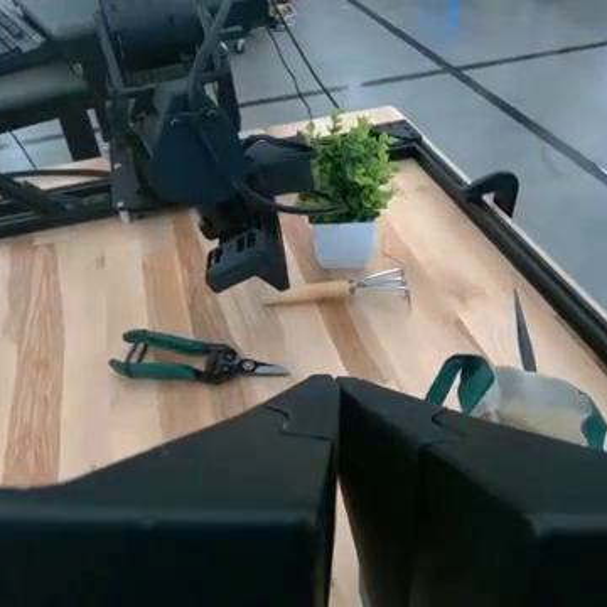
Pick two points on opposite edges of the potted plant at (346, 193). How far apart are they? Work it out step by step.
Physical size ≈ 15.4 cm
Endpoints: (343, 269), (350, 128)
Size in the image = sqrt((350 - 343)^2 + (269 - 128)^2) = 141 px
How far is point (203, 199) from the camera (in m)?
0.371
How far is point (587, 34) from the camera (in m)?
3.527
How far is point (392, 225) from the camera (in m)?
0.679
